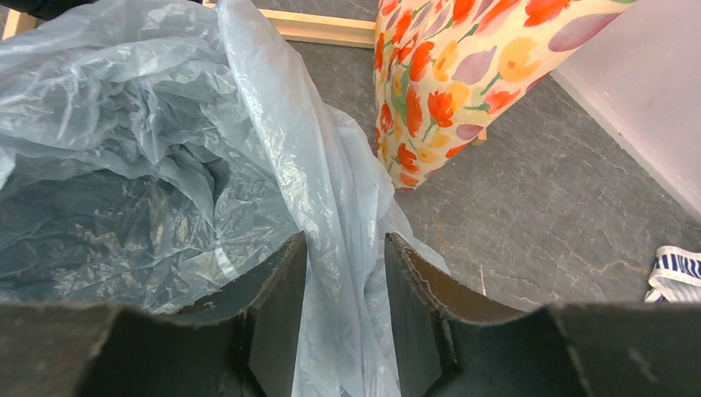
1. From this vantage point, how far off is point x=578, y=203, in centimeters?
49.7 centimeters
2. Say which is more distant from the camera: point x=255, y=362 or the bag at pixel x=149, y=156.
the bag at pixel x=149, y=156
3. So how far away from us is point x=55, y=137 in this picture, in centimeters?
16.1 centimeters
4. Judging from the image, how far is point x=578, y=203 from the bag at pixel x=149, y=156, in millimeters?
527 millimeters
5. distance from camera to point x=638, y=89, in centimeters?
48.2 centimeters
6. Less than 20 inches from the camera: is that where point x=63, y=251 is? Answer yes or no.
yes
